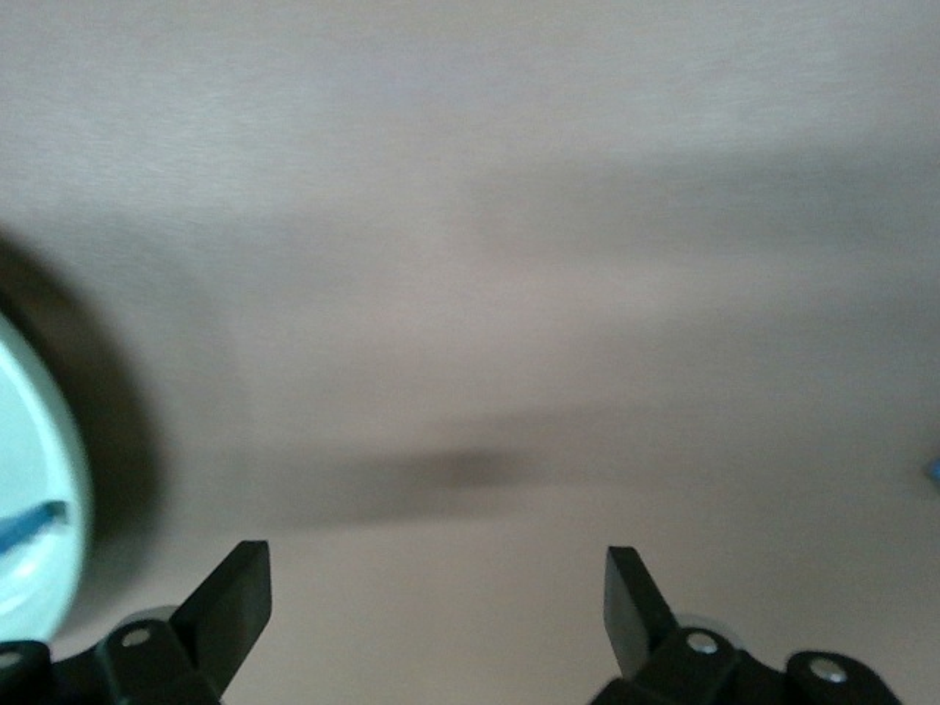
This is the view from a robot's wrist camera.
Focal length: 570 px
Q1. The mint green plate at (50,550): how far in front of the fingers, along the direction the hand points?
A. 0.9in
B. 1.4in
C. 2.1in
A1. C

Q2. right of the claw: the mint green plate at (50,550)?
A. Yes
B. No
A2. B

